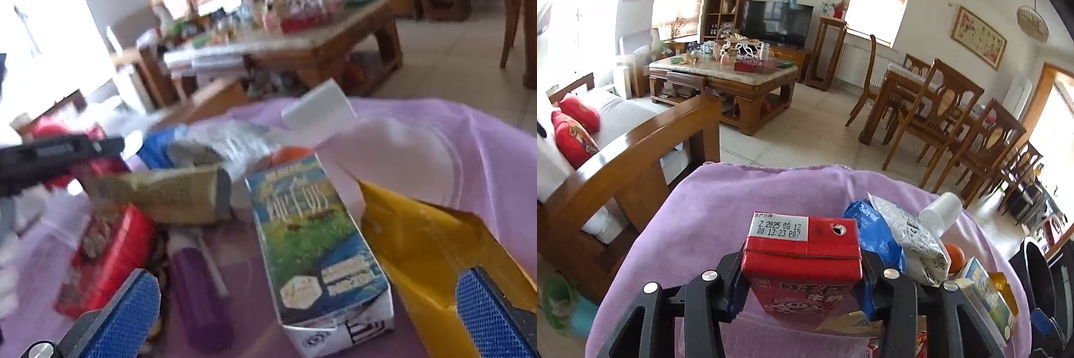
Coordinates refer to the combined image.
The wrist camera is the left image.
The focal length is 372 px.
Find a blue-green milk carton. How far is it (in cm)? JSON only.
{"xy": [318, 247], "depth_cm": 14.4}
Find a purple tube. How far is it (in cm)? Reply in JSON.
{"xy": [201, 300], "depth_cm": 16.4}
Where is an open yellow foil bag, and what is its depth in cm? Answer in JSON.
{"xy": [440, 270], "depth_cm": 14.3}
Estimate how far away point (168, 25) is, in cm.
300.5
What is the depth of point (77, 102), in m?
2.358
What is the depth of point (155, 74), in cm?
264.1
